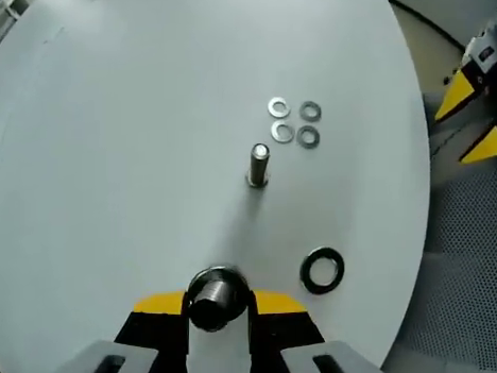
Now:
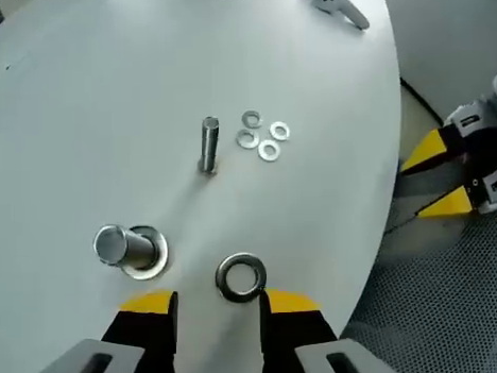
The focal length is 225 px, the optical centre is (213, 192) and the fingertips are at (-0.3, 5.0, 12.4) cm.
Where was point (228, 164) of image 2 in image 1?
[274, 165]
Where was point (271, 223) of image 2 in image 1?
[334, 210]
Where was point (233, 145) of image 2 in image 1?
[270, 141]
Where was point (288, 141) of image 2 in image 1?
[322, 120]
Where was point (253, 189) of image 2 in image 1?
[307, 182]
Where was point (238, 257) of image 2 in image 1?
[315, 254]
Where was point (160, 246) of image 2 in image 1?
[242, 274]
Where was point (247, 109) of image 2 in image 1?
[271, 100]
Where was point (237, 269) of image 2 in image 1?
[318, 264]
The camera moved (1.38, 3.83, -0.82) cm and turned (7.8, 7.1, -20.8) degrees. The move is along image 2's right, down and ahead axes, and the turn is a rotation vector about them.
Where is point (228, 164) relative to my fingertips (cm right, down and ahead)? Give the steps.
In image 1: (274, 165)
Lens distortion: small
With the camera's turn undone = (274, 165) rotated by (-7.8, -7.1, 20.8) degrees = (245, 213)
Shift in y = 213 - 164 = 49 px
Pixels from centre = 213 - 192 = 21 px
Depth = (focal length × move down - pixels from centre × move ahead) / shift = (225 × 3.83 - 21 × (-0.82)) / 49 = (861.75 - (-17.22)) / 49 = 878.97 / 49 = 17.9 cm
Right of the camera = (x - centre x) × depth / focal length = (228 - 213) × 17.9 / 225 = 1.2 cm
Down from the camera = (y - centre y) × depth / focal length = (164 - 192) × 17.9 / 225 = -2.2 cm
Offset = (right, down, depth) - fingertips = (1.2, -2.2, 17.9) - (-0.3, 5.0, 12.4) = (1.5, -7.2, 5.5) cm
If I closed now, would that point be between the fingertips? no
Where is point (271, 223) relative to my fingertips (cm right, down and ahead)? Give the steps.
In image 1: (334, 210)
Lens distortion: too large to triangulate
Estimated depth ≈ 16.3 cm
Right of the camera ≈ 4.3 cm
Down from the camera ≈ 2.4 cm
Offset = (right, down, depth) - fingertips = (4.3, 2.4, 16.3) - (-0.3, 5.0, 12.4) = (4.6, -2.6, 3.9) cm
If I closed now, would that point be between the fingertips? no
